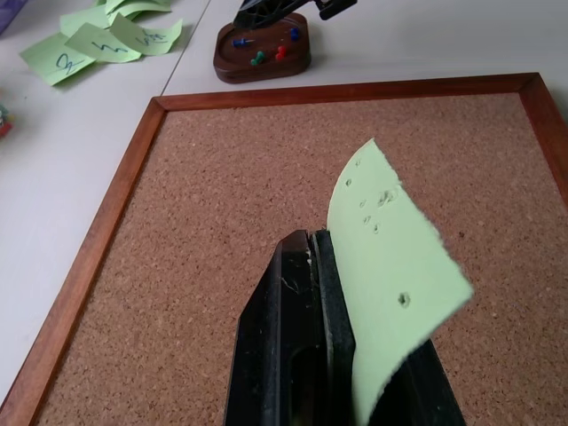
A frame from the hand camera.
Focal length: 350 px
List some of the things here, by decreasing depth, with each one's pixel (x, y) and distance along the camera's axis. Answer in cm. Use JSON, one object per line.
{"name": "red push pin", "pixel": [4, 129], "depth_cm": 33.2}
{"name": "blue push pin", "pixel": [295, 32], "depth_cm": 31.0}
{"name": "brown wooden tray", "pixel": [231, 64], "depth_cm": 30.9}
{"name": "cork board", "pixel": [215, 193], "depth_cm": 22.9}

